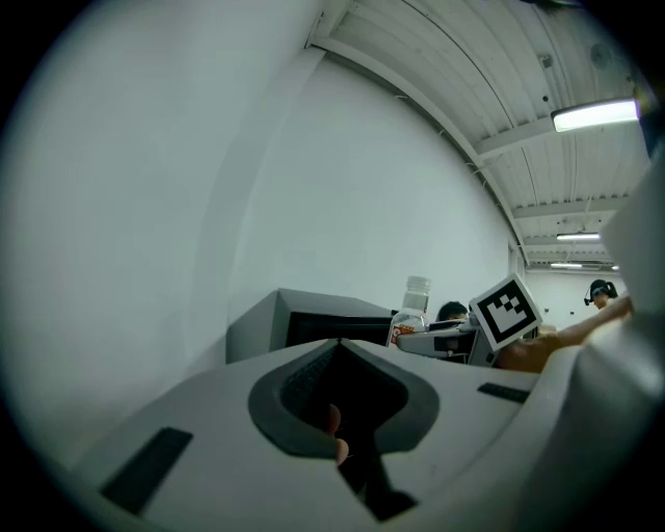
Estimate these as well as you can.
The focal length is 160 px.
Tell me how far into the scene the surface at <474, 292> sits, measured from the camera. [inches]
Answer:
54.8 in
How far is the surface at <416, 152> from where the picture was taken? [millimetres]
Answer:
995 mm
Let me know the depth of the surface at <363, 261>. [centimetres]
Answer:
78.0 cm
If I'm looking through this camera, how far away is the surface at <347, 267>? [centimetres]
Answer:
74.3 cm
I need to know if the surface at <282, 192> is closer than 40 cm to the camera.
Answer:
Nope
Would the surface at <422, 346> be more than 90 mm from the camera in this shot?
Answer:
Yep
